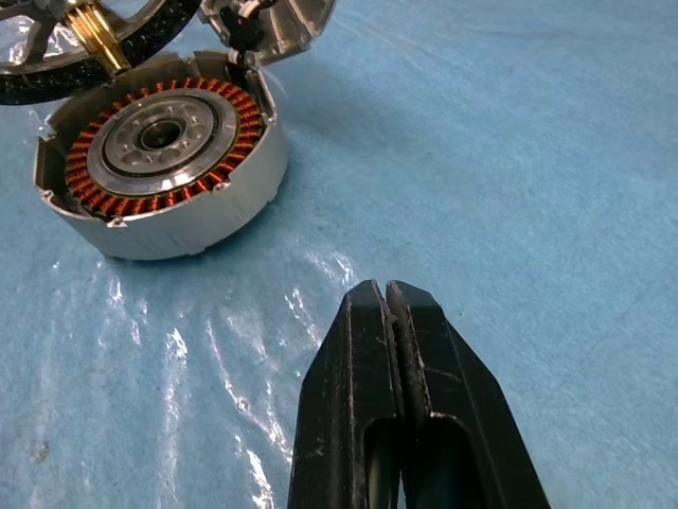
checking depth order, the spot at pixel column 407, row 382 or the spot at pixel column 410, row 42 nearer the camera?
the spot at pixel column 407, row 382
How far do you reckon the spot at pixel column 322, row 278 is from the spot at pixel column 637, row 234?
approximately 11.2 centimetres
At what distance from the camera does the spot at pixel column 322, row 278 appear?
approximately 15.0 centimetres
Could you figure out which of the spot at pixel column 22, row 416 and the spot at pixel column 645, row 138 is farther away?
the spot at pixel column 645, row 138
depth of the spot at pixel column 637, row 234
approximately 14.8 centimetres
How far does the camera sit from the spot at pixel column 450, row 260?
approximately 14.9 centimetres
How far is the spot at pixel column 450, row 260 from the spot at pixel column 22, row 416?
approximately 15.0 centimetres
